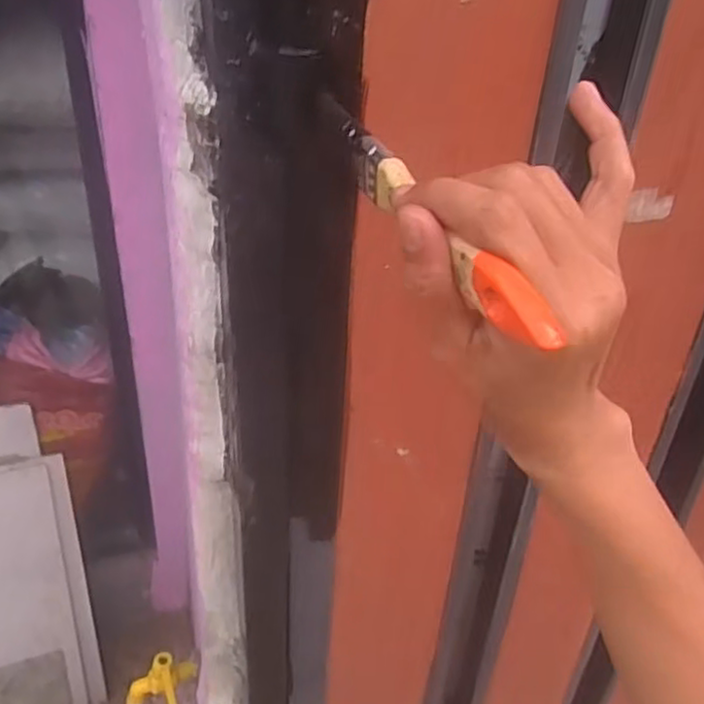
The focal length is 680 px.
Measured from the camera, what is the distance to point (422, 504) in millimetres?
500

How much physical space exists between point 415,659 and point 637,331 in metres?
0.35

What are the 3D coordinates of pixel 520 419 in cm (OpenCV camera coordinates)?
(6.4, 2.6, 25.8)

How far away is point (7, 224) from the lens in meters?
1.86

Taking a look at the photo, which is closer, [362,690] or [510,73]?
[510,73]

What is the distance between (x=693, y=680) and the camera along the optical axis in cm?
28.2

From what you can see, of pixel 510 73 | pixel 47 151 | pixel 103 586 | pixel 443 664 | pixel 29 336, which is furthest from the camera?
pixel 47 151

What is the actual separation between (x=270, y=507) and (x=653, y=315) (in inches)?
11.78

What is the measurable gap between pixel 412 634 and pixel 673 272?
1.187 feet

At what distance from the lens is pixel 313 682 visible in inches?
22.99

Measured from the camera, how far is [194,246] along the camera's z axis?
37.5 cm

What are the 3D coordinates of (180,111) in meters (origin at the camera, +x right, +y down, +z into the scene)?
(-0.084, -0.118, 0.329)

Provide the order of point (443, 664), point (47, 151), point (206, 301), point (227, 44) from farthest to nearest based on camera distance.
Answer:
point (47, 151) > point (443, 664) > point (206, 301) > point (227, 44)

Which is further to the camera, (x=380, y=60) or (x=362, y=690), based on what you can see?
(x=362, y=690)

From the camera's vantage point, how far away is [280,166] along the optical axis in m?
0.33

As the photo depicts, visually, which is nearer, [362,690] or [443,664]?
[362,690]

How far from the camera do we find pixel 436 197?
0.725 feet

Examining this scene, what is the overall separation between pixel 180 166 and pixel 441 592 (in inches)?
15.81

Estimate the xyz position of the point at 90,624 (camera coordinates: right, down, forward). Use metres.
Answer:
(-0.587, 0.613, 1.549)

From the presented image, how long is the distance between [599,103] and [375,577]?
401 mm

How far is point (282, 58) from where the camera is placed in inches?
11.50

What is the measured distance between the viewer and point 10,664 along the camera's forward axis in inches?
56.89

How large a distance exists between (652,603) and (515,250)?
172mm
